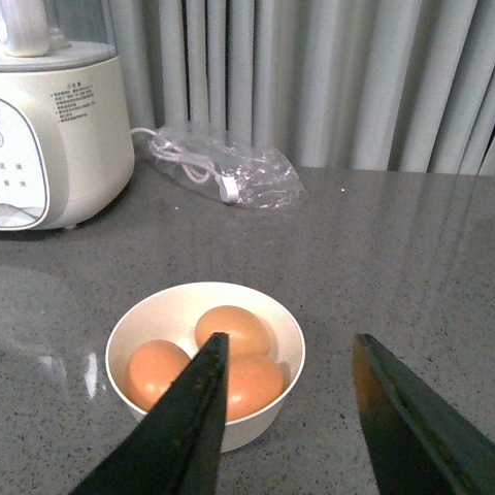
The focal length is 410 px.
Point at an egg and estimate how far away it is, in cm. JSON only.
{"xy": [236, 322], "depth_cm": 26.9}
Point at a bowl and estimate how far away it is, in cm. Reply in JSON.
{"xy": [168, 315], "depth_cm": 28.7}
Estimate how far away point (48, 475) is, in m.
0.22
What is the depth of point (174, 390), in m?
0.08
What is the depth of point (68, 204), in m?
0.41
